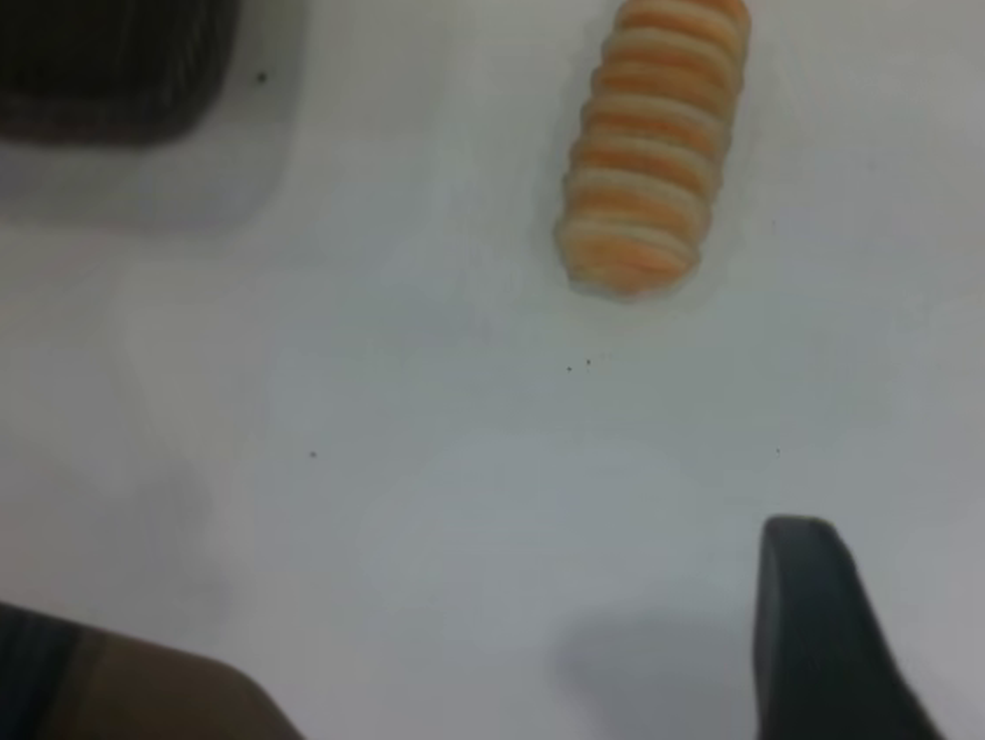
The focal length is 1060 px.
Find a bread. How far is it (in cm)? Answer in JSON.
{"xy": [652, 155], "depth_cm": 42.9}
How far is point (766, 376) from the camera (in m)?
0.450
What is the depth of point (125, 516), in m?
0.428
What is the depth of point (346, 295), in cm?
45.4
